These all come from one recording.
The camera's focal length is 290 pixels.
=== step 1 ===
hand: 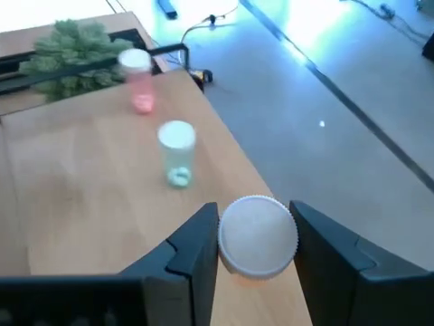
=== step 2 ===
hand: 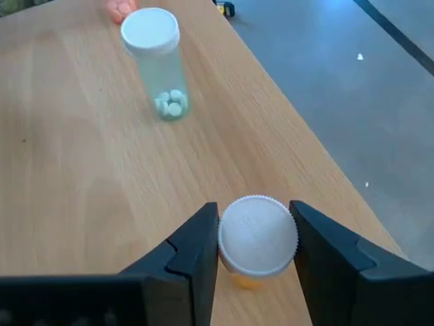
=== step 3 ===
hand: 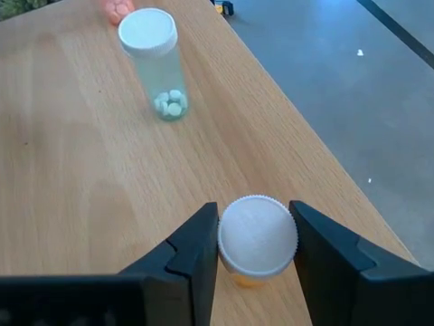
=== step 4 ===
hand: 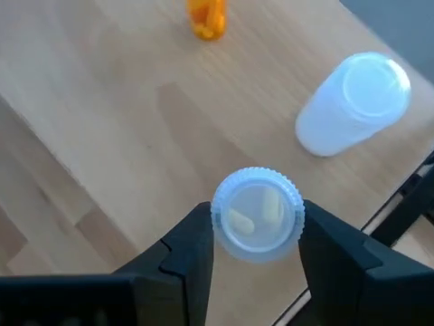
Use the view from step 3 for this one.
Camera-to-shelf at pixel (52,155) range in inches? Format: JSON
{"answer_in": 7.1}

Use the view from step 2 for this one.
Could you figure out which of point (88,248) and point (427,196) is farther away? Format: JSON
{"answer": "point (427,196)"}

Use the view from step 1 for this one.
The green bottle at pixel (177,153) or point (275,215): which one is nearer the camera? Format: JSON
{"answer": "point (275,215)"}

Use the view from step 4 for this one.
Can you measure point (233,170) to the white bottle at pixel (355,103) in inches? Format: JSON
{"answer_in": 3.0}

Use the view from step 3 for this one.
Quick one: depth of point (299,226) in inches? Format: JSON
{"answer_in": 3.5}

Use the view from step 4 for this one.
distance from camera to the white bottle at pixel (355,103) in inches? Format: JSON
{"answer_in": 4.5}

